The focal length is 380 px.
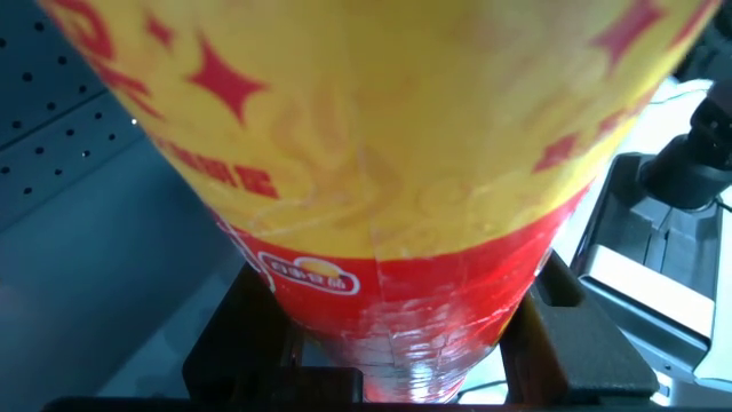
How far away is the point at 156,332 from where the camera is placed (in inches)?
9.93

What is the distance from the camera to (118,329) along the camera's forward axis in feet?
0.820

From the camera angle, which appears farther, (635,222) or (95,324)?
(635,222)

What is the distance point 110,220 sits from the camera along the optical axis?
290 mm

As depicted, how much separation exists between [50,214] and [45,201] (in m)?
0.016

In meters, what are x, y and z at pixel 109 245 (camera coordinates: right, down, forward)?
(-0.192, 0.025, 0.279)

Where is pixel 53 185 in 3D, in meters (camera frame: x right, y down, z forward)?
(-0.245, -0.020, 0.291)

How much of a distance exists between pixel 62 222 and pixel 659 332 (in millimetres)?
536

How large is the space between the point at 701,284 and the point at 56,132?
0.608 m

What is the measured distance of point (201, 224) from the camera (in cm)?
30.3

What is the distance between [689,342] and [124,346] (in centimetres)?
48.6

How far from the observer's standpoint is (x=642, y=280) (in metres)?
0.379

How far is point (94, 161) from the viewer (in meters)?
0.313

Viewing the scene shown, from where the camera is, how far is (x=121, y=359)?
241 millimetres

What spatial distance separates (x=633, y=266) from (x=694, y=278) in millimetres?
69

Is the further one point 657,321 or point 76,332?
point 657,321

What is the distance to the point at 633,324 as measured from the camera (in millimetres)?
372

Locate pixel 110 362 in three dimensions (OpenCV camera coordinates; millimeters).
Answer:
(-165, 97, 240)

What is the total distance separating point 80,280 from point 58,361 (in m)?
0.054

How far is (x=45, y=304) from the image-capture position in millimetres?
250
